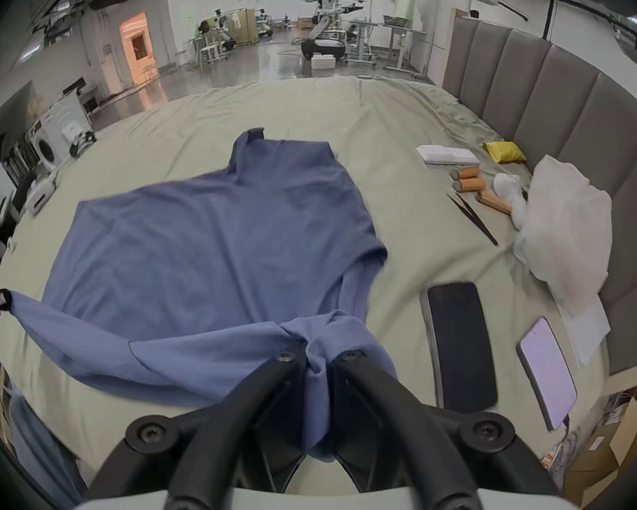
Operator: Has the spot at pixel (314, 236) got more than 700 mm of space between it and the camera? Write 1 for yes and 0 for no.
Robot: 0
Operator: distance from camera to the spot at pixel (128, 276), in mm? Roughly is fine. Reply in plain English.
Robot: Estimated at 261 mm.
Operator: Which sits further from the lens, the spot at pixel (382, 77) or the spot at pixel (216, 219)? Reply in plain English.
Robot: I think the spot at pixel (382, 77).
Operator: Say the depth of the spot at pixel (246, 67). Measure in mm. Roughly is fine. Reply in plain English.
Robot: Approximately 2807 mm.
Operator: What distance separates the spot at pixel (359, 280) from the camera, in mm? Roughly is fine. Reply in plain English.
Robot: Somewhere near 258 mm.
